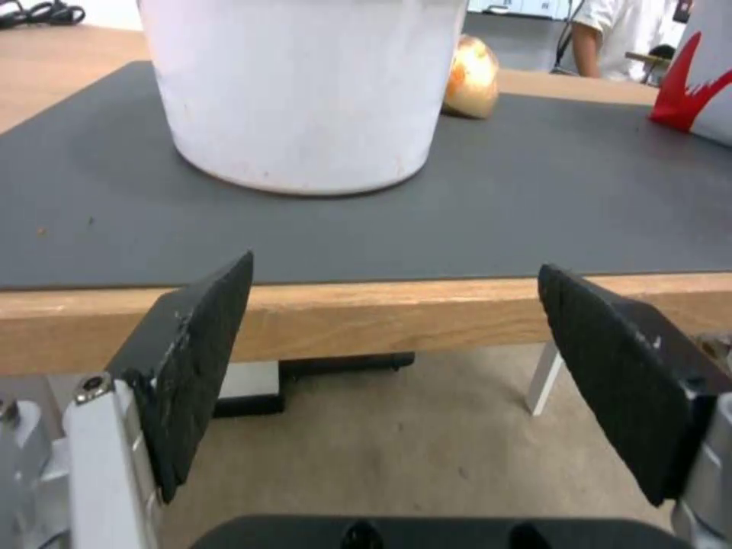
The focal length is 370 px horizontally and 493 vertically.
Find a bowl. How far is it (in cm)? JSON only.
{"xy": [305, 91], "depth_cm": 20.0}
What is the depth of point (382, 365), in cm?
130.2
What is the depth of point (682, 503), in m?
0.078
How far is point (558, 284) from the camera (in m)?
0.116
